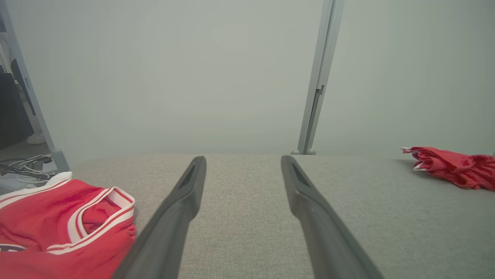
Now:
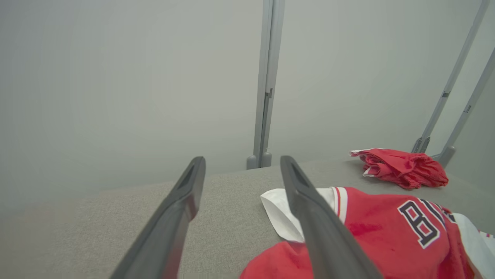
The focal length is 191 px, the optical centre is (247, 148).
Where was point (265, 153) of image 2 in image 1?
[309, 150]
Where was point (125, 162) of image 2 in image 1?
[186, 139]
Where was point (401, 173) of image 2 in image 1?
[457, 169]
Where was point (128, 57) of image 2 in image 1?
[201, 50]
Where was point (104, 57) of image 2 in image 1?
[183, 48]
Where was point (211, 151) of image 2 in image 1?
[258, 140]
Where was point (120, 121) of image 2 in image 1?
[187, 103]
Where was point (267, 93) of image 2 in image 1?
[317, 89]
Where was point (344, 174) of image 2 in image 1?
[391, 169]
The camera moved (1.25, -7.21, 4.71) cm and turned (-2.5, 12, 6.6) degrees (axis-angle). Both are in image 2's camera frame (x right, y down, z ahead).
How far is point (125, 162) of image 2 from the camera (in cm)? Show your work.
Same point in image 1: (186, 139)
Lens distortion: small
With the camera's turn undone = (186, 139) rotated by (2.5, -12, -6.6) degrees = (137, 140)
Parallax in y = 140 − 162 = -22 px
Pixels from centre = 140 − 148 = -8 px
Depth = (focal length × move down − pixels from centre × move ahead) / parallax = (191 × (-7.21) − (-8) × 4.71) / (-22) = (-1377.11 − (-37.68)) / (-22) = -1339.43 / (-22) = 60.9 cm
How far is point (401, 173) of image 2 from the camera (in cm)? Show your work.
Same point in image 1: (457, 169)
Lens distortion: too large to triangulate
Depth by eye ≈ 38.4 cm
